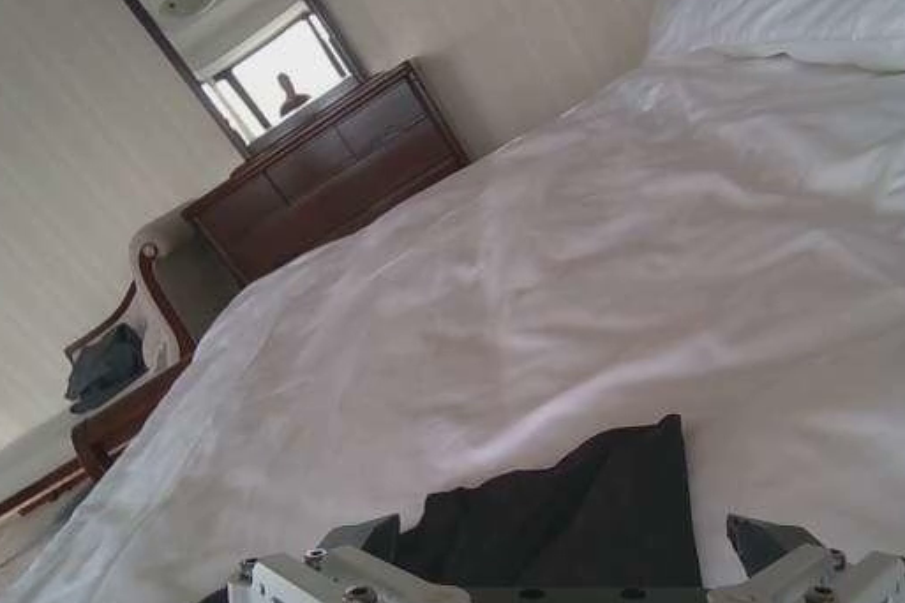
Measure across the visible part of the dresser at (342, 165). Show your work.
Physical span ≈ 113.2 cm
Endpoints: (212, 246), (436, 109)
Span in pixels = √((436 − 212)² + (246 − 109)²) = 263 px
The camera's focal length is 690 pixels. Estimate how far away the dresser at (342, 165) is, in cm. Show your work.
Depth = focal length × physical span ÷ span in pixels = 690 × 113.2 ÷ 263 = 297.0 cm
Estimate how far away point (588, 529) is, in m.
0.351
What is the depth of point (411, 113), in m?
2.829
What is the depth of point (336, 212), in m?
2.970
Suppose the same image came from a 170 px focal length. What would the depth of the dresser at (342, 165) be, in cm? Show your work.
Depth = focal length × physical span ÷ span in pixels = 170 × 113.2 ÷ 263 = 73.2 cm
